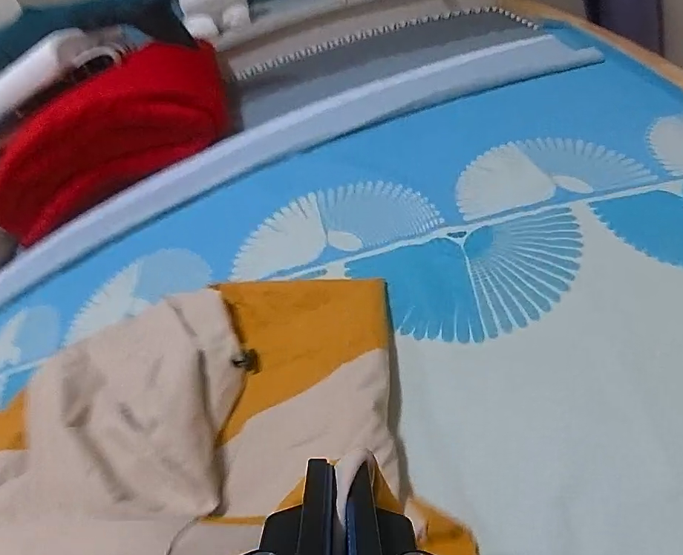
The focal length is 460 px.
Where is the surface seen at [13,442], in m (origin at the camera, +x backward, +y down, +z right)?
(-0.439, 0.189, -0.414)

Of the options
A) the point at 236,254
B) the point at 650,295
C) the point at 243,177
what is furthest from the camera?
the point at 243,177

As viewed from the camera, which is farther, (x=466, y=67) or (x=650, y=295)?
(x=466, y=67)

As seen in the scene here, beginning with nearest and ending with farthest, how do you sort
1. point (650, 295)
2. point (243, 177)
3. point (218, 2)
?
1. point (650, 295)
2. point (243, 177)
3. point (218, 2)

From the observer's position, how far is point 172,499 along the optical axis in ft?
1.06

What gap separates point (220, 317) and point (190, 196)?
1.282 feet

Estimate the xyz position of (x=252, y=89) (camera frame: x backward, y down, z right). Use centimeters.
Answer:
(-113.3, -50.5, -22.9)

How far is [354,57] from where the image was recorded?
1090 mm

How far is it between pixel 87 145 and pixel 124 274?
12.59 inches

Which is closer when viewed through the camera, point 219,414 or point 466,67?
point 219,414

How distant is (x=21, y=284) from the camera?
774 millimetres

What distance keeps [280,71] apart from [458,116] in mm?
664

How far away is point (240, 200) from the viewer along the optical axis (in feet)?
2.30

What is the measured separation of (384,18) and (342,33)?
5.09 inches

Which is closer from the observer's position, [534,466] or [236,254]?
[534,466]

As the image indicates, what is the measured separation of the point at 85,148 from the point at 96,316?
0.38 meters

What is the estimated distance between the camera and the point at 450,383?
37.0 cm

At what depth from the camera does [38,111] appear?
78.8 centimetres

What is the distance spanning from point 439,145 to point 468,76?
0.812ft

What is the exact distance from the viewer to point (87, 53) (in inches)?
31.95

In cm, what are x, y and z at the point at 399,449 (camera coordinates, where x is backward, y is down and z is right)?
(-34.0, 13.3, 4.6)

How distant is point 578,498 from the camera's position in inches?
10.47

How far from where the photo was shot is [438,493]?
0.30 meters
